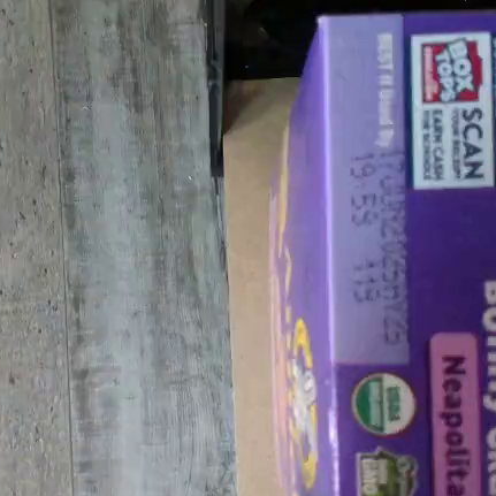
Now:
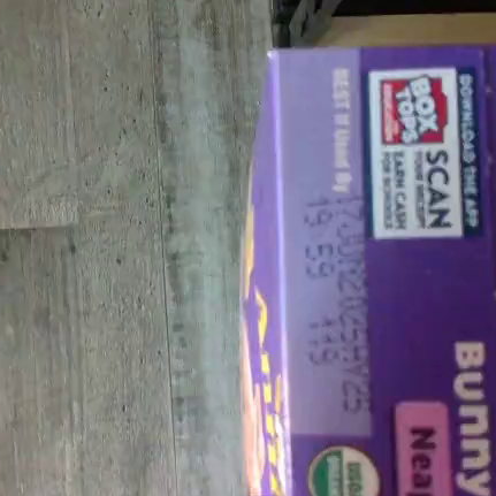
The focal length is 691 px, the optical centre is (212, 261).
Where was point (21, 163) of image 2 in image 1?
out of view
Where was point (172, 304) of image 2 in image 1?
[78, 435]
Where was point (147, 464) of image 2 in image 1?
out of view
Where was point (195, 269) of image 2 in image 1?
[108, 390]
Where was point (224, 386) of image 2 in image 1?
out of view
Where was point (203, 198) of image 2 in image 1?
[120, 299]
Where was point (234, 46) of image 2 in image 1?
[160, 108]
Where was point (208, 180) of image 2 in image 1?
[127, 276]
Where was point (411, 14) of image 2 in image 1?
hidden
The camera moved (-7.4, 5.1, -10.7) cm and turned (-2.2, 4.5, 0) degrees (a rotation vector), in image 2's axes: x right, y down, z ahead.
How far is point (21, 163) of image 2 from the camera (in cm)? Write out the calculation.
Match in image 1: out of view, so can't triangulate
Depth ≈ 47.4 cm
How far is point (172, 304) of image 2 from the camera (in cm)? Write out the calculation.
Match in image 1: (78, 435)
Lens distortion: small
Corrected for the turn = (78, 435) rotated by (2.2, -4.5, 0) degrees = (22, 410)
Parallax in x = 22 - 172 = -150 px
Pixels from centre = 22 - 212 = -190 px
Depth = (focal length * move right - pixels from centre * move ahead) / parallax = (691 * (-7.4) - (-190) * (-10.7)) / (-150) = (-5113.4 - 2033) / (-150) = -7146.4 / (-150) = 47.6 cm
